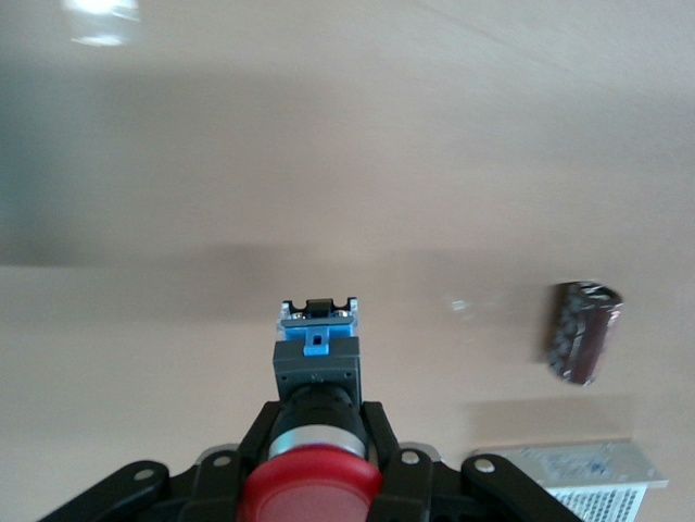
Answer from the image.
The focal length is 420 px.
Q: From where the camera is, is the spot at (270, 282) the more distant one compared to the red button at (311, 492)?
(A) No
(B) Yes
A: B
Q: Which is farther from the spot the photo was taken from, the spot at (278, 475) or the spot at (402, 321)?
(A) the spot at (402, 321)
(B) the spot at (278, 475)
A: A
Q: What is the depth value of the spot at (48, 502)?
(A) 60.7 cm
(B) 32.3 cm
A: B
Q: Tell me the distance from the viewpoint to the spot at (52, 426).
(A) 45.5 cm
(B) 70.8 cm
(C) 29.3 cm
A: C
